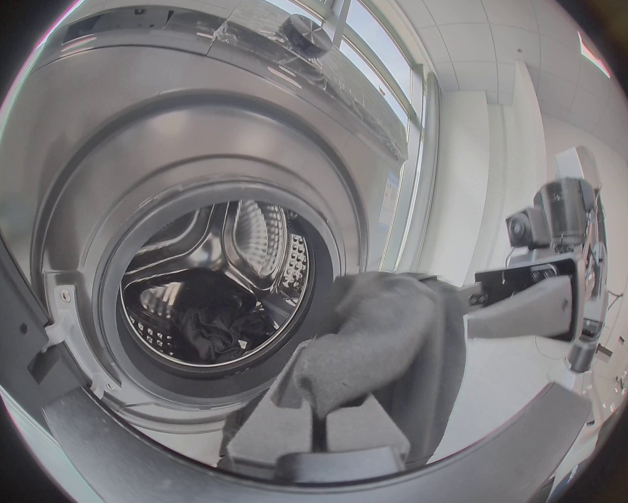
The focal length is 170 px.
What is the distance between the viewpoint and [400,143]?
286mm

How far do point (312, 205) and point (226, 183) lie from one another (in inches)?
4.03

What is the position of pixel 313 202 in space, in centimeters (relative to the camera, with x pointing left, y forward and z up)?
(0.1, 20.2, 5.9)

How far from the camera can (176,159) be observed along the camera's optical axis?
0.099 metres

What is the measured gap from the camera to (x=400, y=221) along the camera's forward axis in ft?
6.119

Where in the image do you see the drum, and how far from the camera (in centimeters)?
[262, 244], 51.4 centimeters

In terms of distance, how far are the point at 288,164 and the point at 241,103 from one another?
7.5 cm

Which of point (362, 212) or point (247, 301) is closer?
point (362, 212)

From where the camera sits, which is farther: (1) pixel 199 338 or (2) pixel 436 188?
(2) pixel 436 188

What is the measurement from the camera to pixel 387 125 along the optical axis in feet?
0.790

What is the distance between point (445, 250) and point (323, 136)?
2341 mm

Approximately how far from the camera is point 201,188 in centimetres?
11.7

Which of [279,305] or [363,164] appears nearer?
[363,164]

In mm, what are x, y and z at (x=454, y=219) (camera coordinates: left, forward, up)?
(-1723, 1725, 390)

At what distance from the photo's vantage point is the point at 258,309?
18.23 inches

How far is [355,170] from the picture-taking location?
0.226 metres

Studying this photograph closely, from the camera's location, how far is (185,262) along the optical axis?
14.02 inches

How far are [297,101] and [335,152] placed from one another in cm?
7.5
